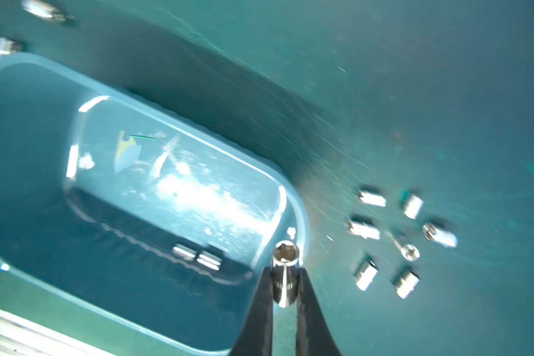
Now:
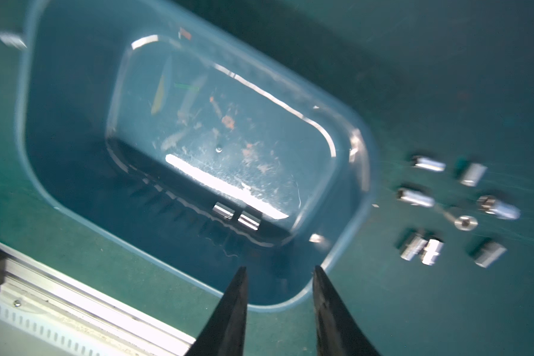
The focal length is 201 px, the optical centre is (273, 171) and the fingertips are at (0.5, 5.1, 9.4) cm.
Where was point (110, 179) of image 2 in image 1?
[69, 228]
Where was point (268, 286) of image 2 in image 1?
[226, 328]
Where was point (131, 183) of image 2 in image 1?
[91, 231]
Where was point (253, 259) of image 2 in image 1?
[216, 298]
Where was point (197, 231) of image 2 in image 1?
[160, 273]
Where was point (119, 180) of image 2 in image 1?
[79, 228]
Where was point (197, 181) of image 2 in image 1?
[158, 224]
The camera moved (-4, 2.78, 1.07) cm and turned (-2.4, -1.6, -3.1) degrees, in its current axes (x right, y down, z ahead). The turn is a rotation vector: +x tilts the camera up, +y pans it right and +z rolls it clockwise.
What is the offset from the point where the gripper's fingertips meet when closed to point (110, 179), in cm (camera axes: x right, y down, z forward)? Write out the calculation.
Match in image 1: (69, 228)
Lens distortion: small
With the camera's turn undone = (69, 228) rotated by (2.4, 1.6, 3.1) degrees = (80, 207)
Disparity in x = 80 - 110 = -30 px
Pixels from centre = 80 - 273 = -193 px
Depth = (focal length · move right - pixels from centre · move ahead) / disparity = (201 · (-4) - (-193) · 1.07) / (-30) = (-804 - (-206.51)) / (-30) = -597.49 / (-30) = 19.9 cm
Right of the camera ≈ -16.3 cm
Down from the camera ≈ 0.7 cm
From the fingertips = (right, down, depth) - fingertips = (-16.3, 0.7, 19.9) - (0.5, 5.1, 9.4) = (-16.8, -4.4, 10.5) cm
If I closed now, would that point be between the fingertips? no
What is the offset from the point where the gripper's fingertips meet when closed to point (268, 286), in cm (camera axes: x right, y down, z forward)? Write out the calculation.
Match in image 1: (226, 328)
Lens distortion: small
With the camera's turn undone = (226, 328) rotated by (2.4, 1.6, 3.1) degrees = (225, 311)
Disparity in x = 225 - 268 = -43 px
Pixels from centre = 225 - 273 = -48 px
Depth = (focal length · move right - pixels from centre · move ahead) / disparity = (201 · (-4) - (-48) · 1.07) / (-43) = (-804 - (-51.36)) / (-43) = -752.64 / (-43) = 17.5 cm
Right of the camera ≈ -0.5 cm
Down from the camera ≈ 9.4 cm
From the fingertips = (right, down, depth) - fingertips = (-0.5, 9.4, 17.5) - (0.5, 5.1, 9.4) = (-1.0, 4.3, 8.1) cm
If I closed now, would that point be between the fingertips? no
